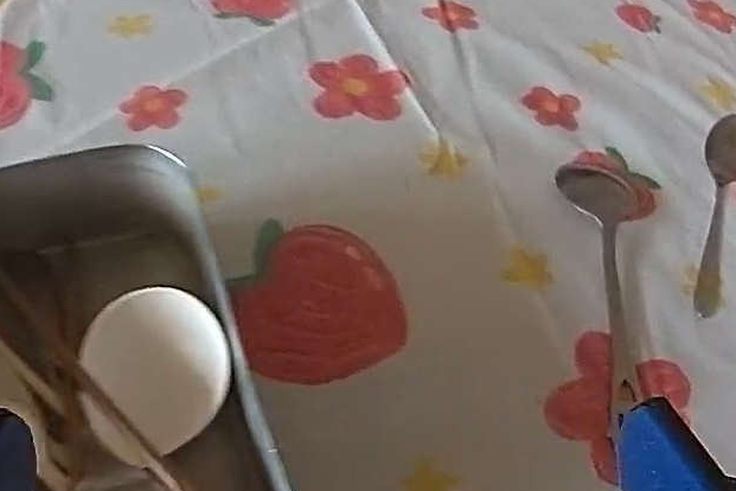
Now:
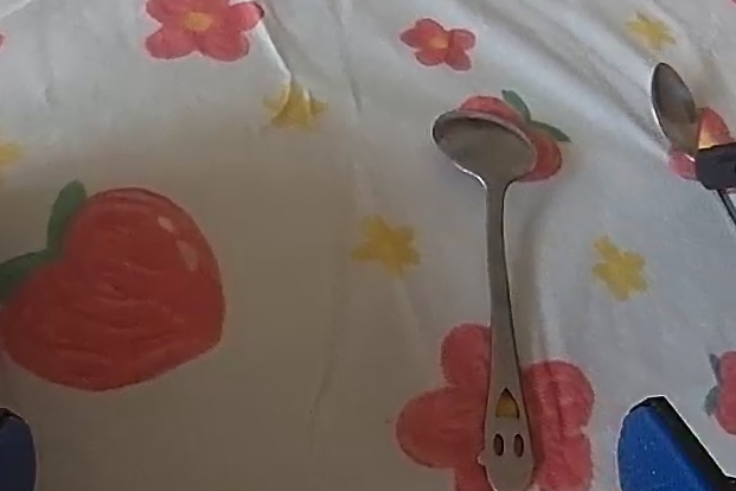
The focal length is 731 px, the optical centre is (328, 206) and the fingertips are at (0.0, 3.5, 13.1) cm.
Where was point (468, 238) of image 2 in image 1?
[589, 264]
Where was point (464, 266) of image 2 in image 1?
[587, 286]
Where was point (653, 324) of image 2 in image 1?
[733, 331]
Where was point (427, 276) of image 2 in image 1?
[560, 294]
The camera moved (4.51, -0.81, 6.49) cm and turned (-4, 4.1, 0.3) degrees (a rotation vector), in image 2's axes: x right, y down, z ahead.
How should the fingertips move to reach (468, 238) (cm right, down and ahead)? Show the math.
Same point in image 1: (589, 264)
Lens distortion: too large to triangulate
Estimated depth ≈ 26.8 cm
Right of the camera = (x − centre x) × depth ÷ focal length = (468 − 328) × 26.8 ÷ 731 = 5.1 cm
Down from the camera = (y − centre y) × depth ÷ focal length = (238 − 206) × 26.8 ÷ 731 = 1.2 cm
Offset = (right, down, depth) − fingertips = (5.1, 1.2, 26.8) − (0.0, 3.5, 13.1) = (5.1, -2.3, 13.7) cm
Would closing now pinch that exact spot? no
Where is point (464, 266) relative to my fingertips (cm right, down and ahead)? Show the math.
Same point in image 1: (587, 286)
Lens distortion: too large to triangulate
Estimated depth ≈ 26.0 cm
Right of the camera = (x − centre x) × depth ÷ focal length = (464 − 328) × 26.0 ÷ 731 = 4.8 cm
Down from the camera = (y − centre y) × depth ÷ focal length = (266 − 206) × 26.0 ÷ 731 = 2.1 cm
Offset = (right, down, depth) − fingertips = (4.8, 2.1, 26.0) − (0.0, 3.5, 13.1) = (4.8, -1.4, 12.9) cm
Would closing now pinch that exact spot? no
